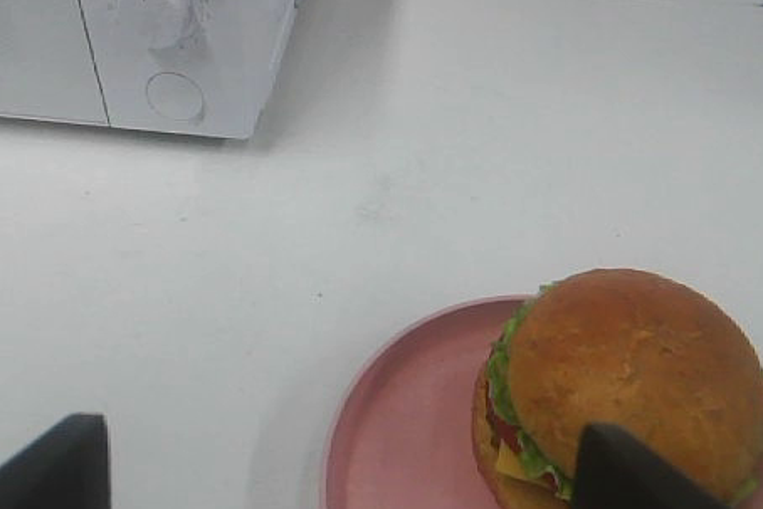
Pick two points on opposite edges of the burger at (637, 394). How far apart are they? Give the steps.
True size ≈ 11.8 cm
Edge pixels: (475, 431), (760, 366)
Apparent size = √((760 − 475)² + (431 − 366)²) = 292 px
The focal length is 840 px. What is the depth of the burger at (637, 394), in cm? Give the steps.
Distance = focal length × true size ÷ apparent size = 840 × 11.8 ÷ 292 = 33.9 cm
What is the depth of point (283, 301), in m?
0.461
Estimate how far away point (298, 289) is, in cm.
46.7
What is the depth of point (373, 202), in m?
0.517
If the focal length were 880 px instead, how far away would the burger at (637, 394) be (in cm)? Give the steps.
Distance = focal length × true size ÷ apparent size = 880 × 11.8 ÷ 292 = 35.6 cm
